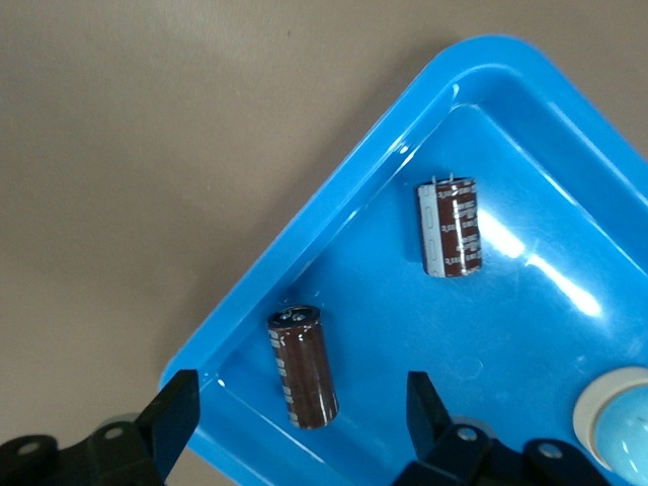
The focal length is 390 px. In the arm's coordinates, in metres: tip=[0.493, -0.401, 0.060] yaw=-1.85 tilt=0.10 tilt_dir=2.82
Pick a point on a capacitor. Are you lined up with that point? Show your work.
Capacitor: at (296, 329)
Going straight down, the gripper lands at: (307, 353)
Offset right in the image: about -0.005 m
Offset up in the image: about 0.013 m
Image right, in the arm's axes = (cos(yaw), sin(yaw)) = (cos(-1.85), sin(-1.85)) = (-0.276, -0.961)
Image up, in the arm's axes = (-sin(yaw), cos(yaw)) = (0.961, -0.276)
Move = offset right * image right + offset up * image up = -0.005 * (-0.276, -0.961) + 0.013 * (0.961, -0.276) = (0.014, 0.001) m
New position = tip + move = (0.493, -0.401) + (0.014, 0.001) = (0.507, -0.400) m
Distance to move = sqrt(0.014^2 + 0.001^2) = 0.014 m
Lined up (within 0.02 m)? 0.014 < 0.02, so yes
